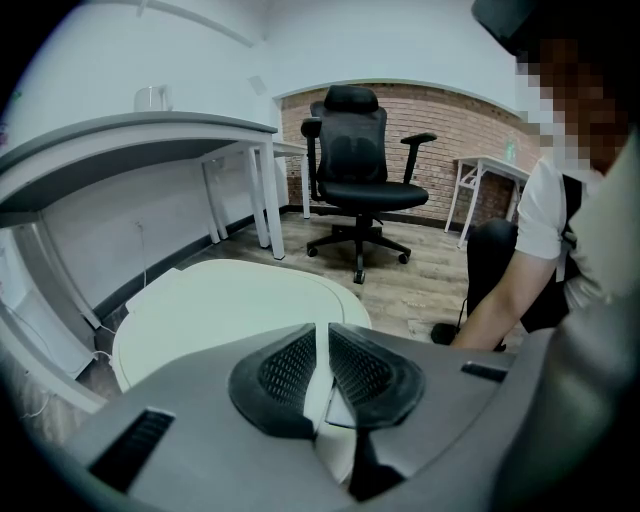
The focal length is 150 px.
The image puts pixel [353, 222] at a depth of 155.1 centimetres.
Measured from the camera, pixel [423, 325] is 50.6 centimetres away.
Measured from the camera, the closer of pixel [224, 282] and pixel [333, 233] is pixel [224, 282].
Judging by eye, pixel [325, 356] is 10.8 centimetres from the camera.
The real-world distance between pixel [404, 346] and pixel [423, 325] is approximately 62.8 centimetres.
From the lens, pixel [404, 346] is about 6.5 centimetres away.
